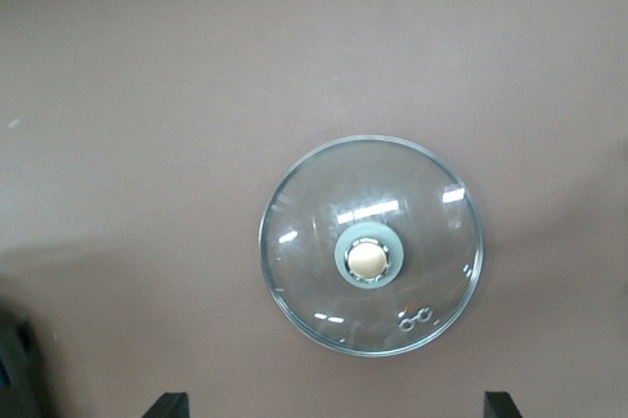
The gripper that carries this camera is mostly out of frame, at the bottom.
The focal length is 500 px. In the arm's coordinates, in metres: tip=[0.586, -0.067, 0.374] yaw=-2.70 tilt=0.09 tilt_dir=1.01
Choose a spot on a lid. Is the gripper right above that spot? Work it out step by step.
Lid: at (372, 232)
Where the gripper would land: (384, 229)
Gap right in the image: about -0.012 m
Gap up in the image: about -0.002 m
Image right, in the arm's axes = (cos(yaw), sin(yaw)) = (cos(-2.70), sin(-2.70)) = (-0.904, -0.427)
Image up, in the arm's axes = (-sin(yaw), cos(yaw)) = (0.427, -0.904)
Move = gap right * image right + gap up * image up = -0.012 * (-0.904, -0.427) + (-0.002) * (0.427, -0.904) = (0.010, 0.007) m
Goal = tip + move = (0.586, -0.067) + (0.010, 0.007) = (0.596, -0.060) m
Length of the move = sqrt(0.010^2 + 0.007^2) = 0.012 m
Lined up (within 0.02 m)? 0.012 < 0.02, so yes
